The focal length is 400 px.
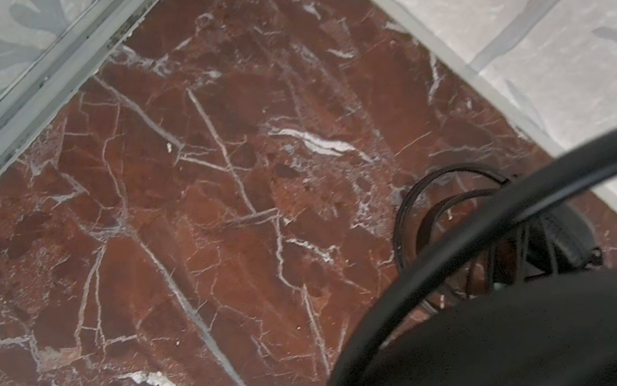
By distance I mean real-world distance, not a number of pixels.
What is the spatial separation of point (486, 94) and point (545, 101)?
80 millimetres

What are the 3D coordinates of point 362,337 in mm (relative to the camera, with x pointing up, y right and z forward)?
(-27, 11, 77)

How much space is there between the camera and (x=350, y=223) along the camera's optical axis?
453 millimetres

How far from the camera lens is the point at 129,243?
1.310 ft

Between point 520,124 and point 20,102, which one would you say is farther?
point 520,124

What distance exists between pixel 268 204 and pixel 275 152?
5.5 centimetres

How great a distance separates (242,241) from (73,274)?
6.12 inches

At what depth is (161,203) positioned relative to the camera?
1.357 ft

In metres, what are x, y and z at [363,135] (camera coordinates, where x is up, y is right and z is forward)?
(0.061, 0.066, 0.479)

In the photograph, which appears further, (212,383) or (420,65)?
(420,65)

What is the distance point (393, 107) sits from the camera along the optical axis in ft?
1.63

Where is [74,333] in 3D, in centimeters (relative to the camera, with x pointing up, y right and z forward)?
(-12.0, -21.1, 37.3)

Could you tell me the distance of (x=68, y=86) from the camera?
42.6 centimetres

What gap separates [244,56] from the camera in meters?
0.47

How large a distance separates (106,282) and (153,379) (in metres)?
0.10

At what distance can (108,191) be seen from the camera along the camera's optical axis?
1.333 feet

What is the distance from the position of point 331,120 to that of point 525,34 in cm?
25.1

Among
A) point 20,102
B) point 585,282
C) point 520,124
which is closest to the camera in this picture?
point 585,282

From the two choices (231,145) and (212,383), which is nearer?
(212,383)

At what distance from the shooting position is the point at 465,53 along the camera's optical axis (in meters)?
0.54

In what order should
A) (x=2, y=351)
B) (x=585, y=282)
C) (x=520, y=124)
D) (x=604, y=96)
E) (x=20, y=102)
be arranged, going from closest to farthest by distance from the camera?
(x=585, y=282), (x=2, y=351), (x=20, y=102), (x=604, y=96), (x=520, y=124)

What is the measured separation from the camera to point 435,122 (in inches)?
19.90

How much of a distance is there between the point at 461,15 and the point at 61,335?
546 millimetres
